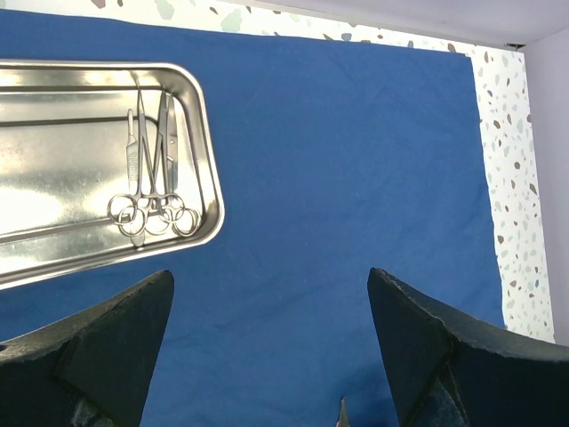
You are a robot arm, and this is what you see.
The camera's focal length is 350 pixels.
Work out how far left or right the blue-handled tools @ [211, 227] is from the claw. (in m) blue-handled tools not visible
